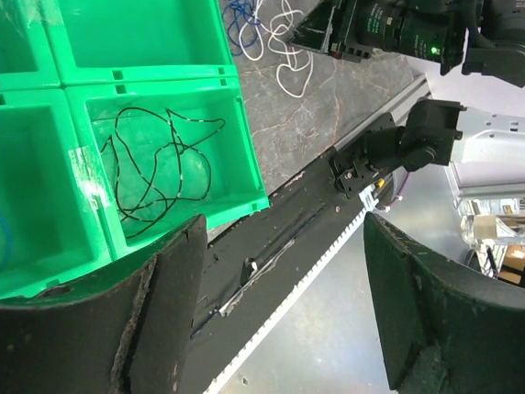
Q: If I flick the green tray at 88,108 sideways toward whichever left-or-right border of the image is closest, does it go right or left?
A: left
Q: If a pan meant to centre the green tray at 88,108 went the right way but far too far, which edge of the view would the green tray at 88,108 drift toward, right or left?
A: right
